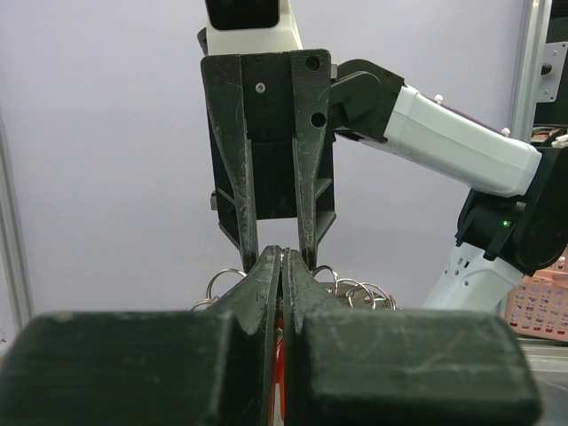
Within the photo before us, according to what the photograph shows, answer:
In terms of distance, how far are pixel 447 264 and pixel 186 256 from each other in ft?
1.70

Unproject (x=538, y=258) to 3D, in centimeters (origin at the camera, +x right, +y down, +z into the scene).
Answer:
(26.3, 4.6, 35.5)

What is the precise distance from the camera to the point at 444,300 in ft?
1.30

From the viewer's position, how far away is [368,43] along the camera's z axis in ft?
2.10

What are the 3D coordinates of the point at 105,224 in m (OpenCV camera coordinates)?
(-0.381, 0.020, 0.736)

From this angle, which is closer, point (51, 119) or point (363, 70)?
point (363, 70)

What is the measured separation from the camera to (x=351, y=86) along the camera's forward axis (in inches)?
10.91

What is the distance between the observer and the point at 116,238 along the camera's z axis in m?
0.74

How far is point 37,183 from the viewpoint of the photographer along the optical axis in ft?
2.38

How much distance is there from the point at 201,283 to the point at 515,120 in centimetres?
69.7

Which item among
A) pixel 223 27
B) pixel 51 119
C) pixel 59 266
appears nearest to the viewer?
pixel 223 27

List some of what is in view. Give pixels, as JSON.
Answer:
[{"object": "red tag", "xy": [280, 355]}]

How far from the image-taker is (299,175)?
175 mm

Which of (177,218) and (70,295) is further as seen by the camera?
(70,295)

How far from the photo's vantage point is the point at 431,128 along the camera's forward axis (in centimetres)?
32.1

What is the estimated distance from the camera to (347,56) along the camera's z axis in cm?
64.6

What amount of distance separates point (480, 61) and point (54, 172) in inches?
34.13

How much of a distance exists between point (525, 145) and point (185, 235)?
602 millimetres
